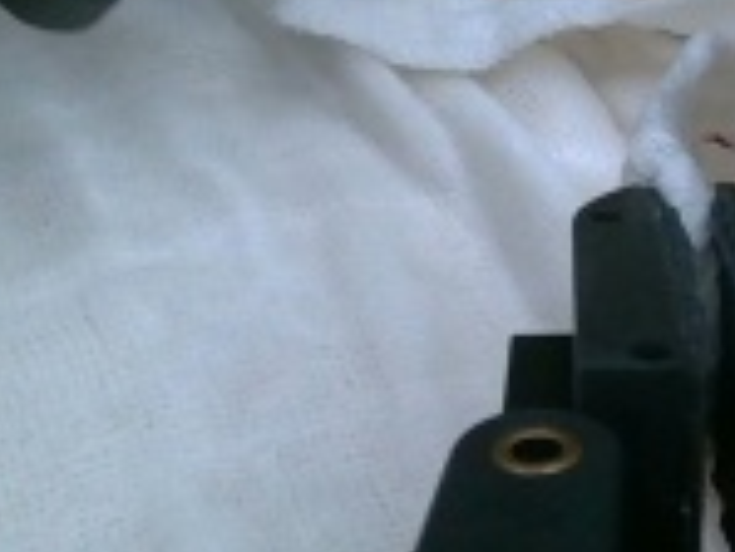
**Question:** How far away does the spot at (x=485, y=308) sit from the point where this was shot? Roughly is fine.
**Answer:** 23 cm.

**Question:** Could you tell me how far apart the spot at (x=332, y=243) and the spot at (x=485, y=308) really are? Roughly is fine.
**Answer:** 4 cm.

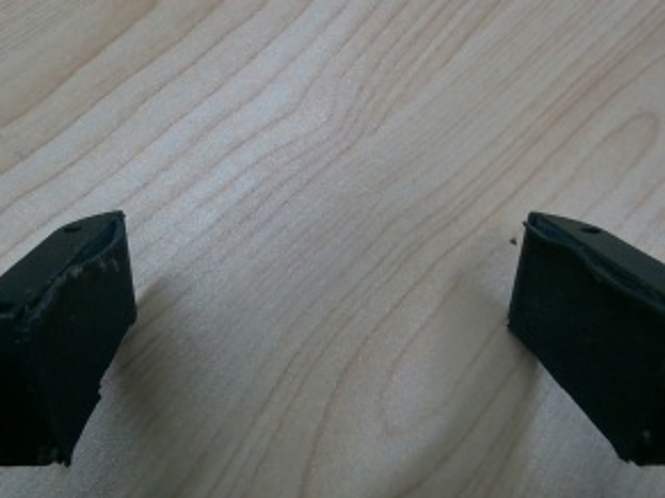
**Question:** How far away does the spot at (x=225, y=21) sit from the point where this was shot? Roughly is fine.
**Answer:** 14 cm.

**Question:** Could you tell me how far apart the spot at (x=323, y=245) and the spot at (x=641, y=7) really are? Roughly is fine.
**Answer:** 12 cm.

